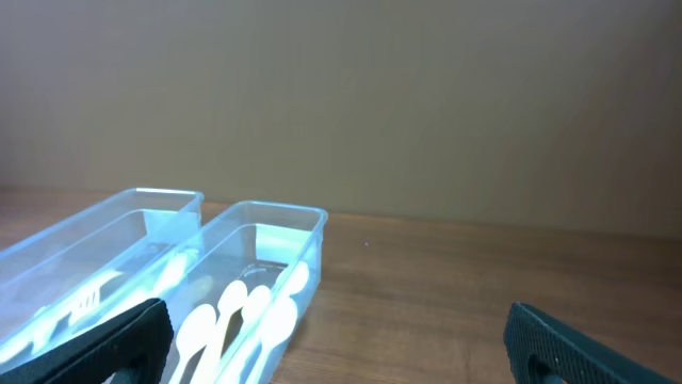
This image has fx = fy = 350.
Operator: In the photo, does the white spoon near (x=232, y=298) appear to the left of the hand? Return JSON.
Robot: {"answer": true}
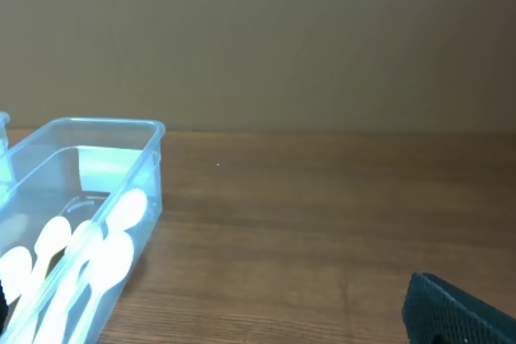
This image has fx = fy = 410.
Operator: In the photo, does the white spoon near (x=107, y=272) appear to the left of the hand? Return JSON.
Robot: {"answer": true}
